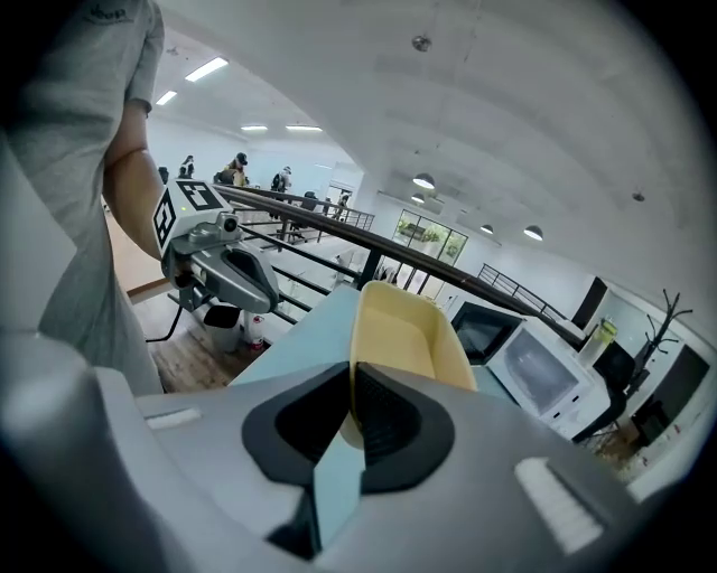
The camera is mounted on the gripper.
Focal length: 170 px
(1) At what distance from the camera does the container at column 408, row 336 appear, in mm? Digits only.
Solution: 184
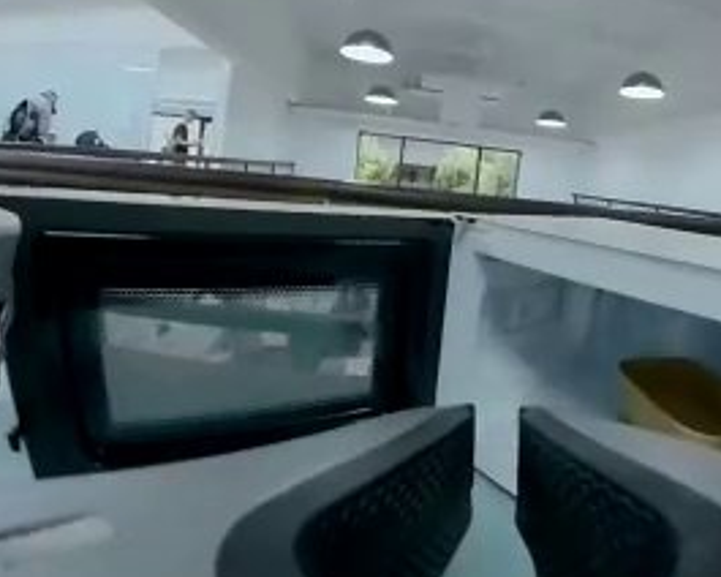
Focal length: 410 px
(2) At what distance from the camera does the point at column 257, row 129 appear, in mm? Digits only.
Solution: 6326
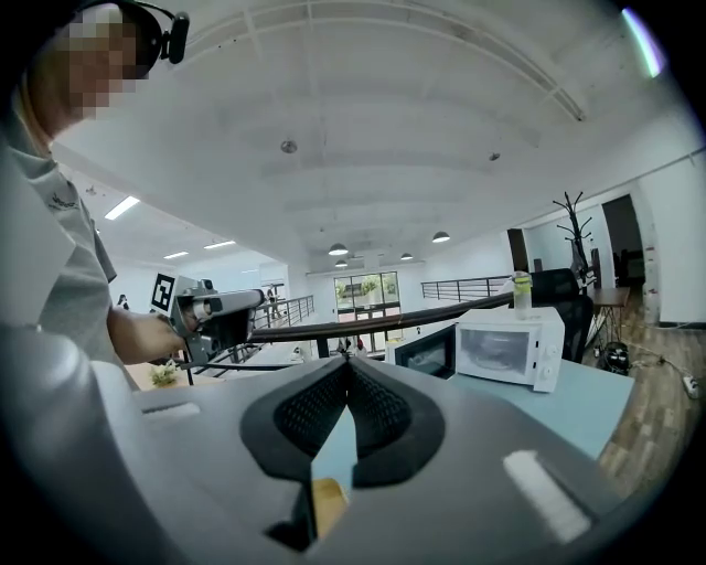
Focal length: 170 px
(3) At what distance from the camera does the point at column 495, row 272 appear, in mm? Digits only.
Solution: 4000
